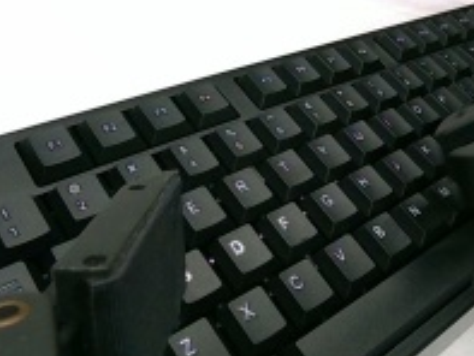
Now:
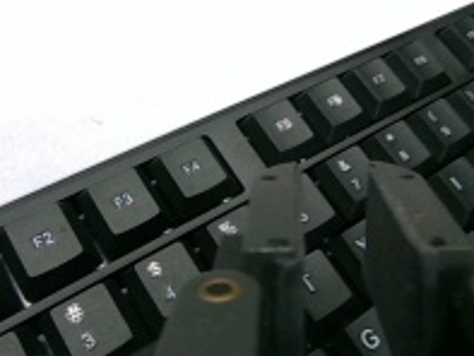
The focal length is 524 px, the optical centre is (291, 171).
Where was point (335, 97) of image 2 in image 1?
[301, 67]
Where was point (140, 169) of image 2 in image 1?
[171, 99]
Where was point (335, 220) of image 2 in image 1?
[303, 135]
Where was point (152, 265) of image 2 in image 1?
[181, 147]
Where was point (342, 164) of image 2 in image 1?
[307, 105]
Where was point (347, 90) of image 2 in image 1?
[310, 64]
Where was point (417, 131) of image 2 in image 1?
[359, 90]
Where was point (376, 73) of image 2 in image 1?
[330, 56]
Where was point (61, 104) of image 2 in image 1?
[108, 75]
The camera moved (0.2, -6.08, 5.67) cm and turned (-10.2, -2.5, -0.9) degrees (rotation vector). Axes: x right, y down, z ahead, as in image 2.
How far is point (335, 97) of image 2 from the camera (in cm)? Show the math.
Same point in image 1: (301, 67)
Lens distortion: small
Corrected for the turn = (301, 67) rotated by (10.2, 2.5, 0.9) degrees = (328, -35)
Parallax in y = -35 - 97 = -132 px
Pixels from centre = -35 - 171 = -206 px
Depth = (focal length * move down - pixels from centre * move ahead) / parallax = (524 * (-6.08) - (-206) * 5.67) / (-132) = (-3185.92 - (-1168.02)) / (-132) = -2017.9 / (-132) = 15.3 cm
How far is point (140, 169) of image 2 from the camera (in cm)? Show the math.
Same point in image 1: (171, 99)
Lens distortion: small
Corrected for the turn = (171, 99) rotated by (10.2, 2.5, 0.9) degrees = (192, 0)
Parallax in y = 0 - 169 = -169 px
Pixels from centre = 0 - 171 = -171 px
Depth = (focal length * move down - pixels from centre * move ahead) / parallax = (524 * (-6.08) - (-171) * 5.67) / (-169) = (-3185.92 - (-969.57)) / (-169) = -2216.35 / (-169) = 13.1 cm
